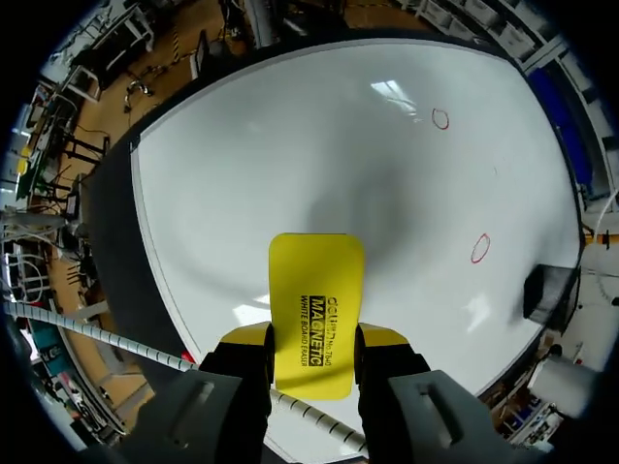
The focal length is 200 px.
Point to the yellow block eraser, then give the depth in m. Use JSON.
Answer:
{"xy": [316, 292], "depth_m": 0.093}

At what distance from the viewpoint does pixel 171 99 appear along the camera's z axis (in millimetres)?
195

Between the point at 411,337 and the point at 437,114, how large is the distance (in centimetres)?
25.7

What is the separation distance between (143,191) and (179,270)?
115 mm

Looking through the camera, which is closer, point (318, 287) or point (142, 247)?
point (318, 287)

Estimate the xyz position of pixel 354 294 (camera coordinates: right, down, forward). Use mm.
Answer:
(21, 30, 93)

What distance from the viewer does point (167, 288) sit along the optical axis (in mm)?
183

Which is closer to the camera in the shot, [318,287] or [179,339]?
[318,287]

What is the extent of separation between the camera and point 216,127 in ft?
0.612

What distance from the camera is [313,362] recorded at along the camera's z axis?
0.090 metres

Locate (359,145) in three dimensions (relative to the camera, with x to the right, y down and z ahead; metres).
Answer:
(0.048, -0.084, 0.182)

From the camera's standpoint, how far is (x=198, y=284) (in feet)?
0.598

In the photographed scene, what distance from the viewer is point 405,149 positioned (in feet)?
0.592

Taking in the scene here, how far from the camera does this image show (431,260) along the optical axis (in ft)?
0.581

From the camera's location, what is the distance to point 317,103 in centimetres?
18.4

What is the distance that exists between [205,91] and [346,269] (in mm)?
266

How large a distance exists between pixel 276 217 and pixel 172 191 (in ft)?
0.412
